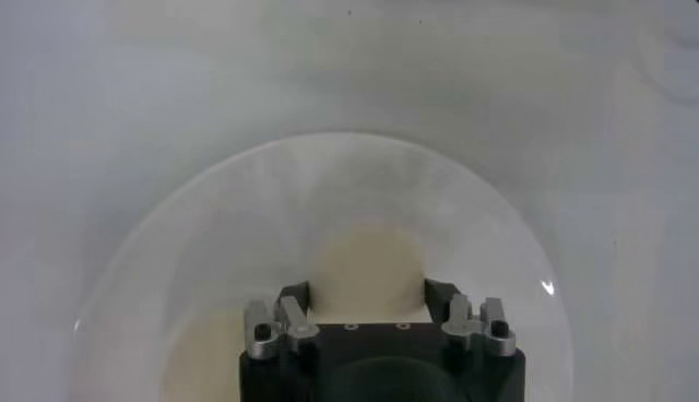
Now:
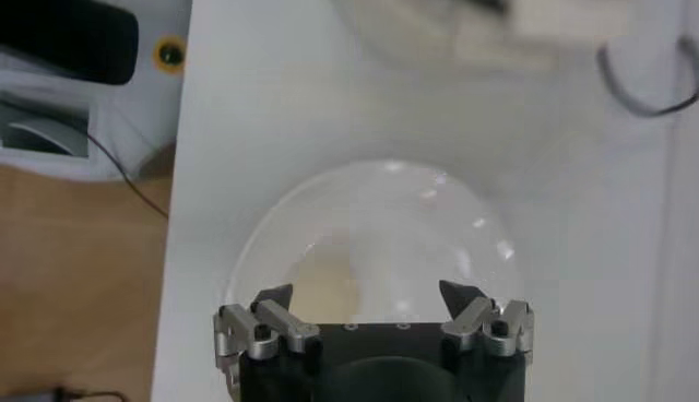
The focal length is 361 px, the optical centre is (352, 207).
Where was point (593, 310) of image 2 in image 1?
[667, 344]
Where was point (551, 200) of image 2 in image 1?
[596, 183]
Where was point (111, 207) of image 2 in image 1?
hidden
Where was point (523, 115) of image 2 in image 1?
[548, 55]
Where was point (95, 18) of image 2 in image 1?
out of view
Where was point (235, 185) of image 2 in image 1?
[77, 192]
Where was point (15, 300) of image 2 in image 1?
out of view
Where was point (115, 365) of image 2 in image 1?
out of view
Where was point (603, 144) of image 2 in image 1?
[668, 94]
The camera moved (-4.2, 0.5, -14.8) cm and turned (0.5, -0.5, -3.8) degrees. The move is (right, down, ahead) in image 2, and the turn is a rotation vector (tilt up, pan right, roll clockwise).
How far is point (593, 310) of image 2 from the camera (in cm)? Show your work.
Match in image 1: (667, 344)
Lens distortion: small
Without the rotation = (667, 344) rotated by (-0.5, 0.5, 3.8) degrees = (664, 370)
Disparity in x = 664 - 593 = 71 px
Pixels from centre = 664 - 352 = 312 px
Depth = (focal length * move right - pixels from centre * move ahead) / disparity = (361 * (-4.2) - 312 * (-14.8)) / 71 = (-1516.2 - (-4617.6)) / 71 = 3101.4 / 71 = 43.7 cm
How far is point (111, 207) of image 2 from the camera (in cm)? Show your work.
Match in image 1: hidden, so can't triangulate
Depth by eye: about 108.5 cm
